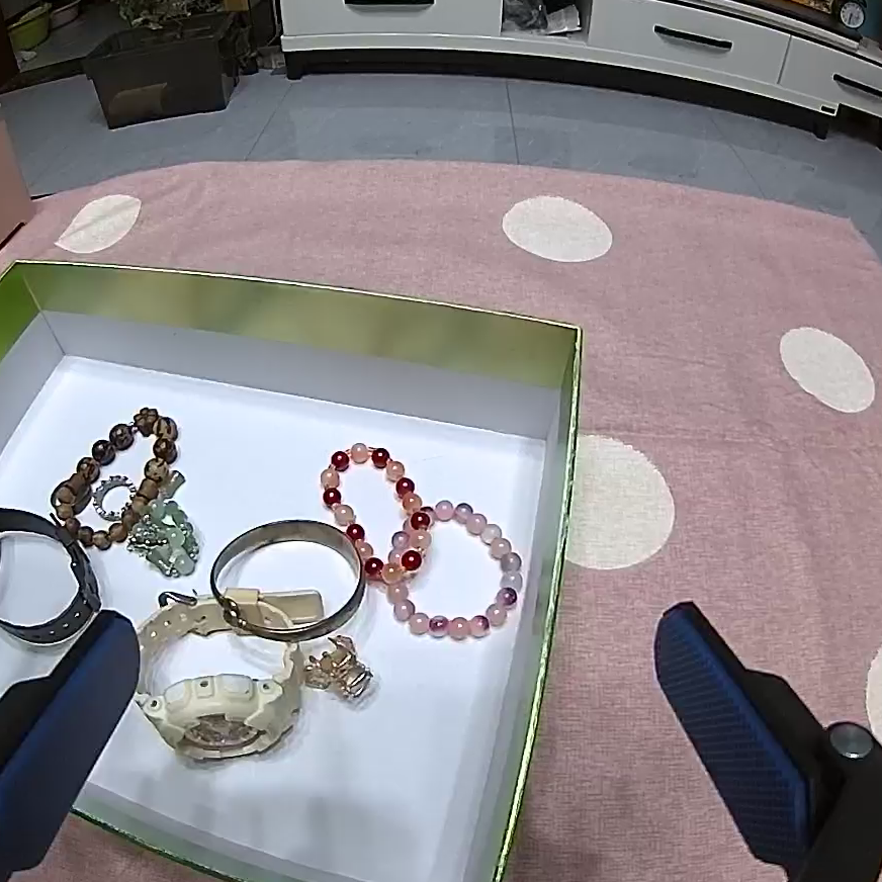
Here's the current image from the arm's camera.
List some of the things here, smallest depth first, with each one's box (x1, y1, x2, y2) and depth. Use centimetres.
- beige wristwatch: [136, 590, 372, 760], 17.6 cm
- pink bead bracelet: [320, 443, 432, 587], 23.6 cm
- pink bead bracelet: [386, 500, 523, 641], 24.7 cm
- metal bangle: [209, 520, 366, 643], 25.0 cm
- brown bead bracelet: [51, 408, 178, 550], 26.1 cm

